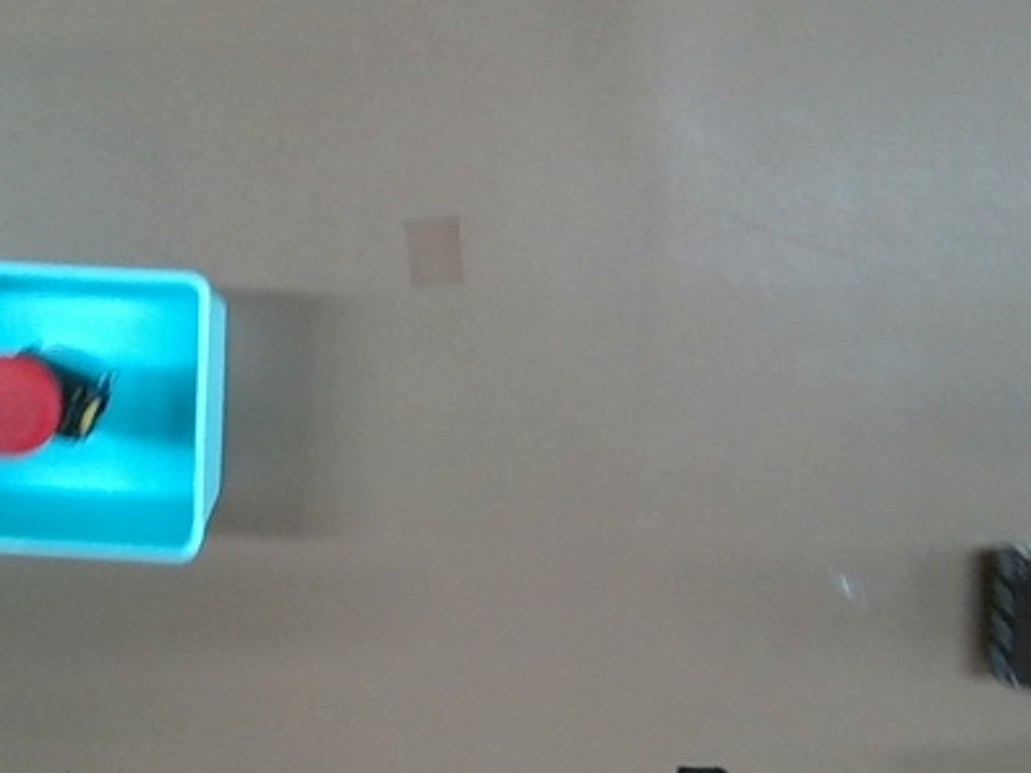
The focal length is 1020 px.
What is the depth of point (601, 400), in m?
0.454
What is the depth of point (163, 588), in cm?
45.7
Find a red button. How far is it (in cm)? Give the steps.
Position in the image: (6, 408)
Edges: (7, 356), (7, 453)
Apparent size = 453 − 356 = 97 px
Physical size ≈ 3.5 cm
Depth = focal length × physical size ÷ apparent size = 1020 × 3.5 ÷ 97 = 36.8 cm
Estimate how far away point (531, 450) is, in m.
0.456
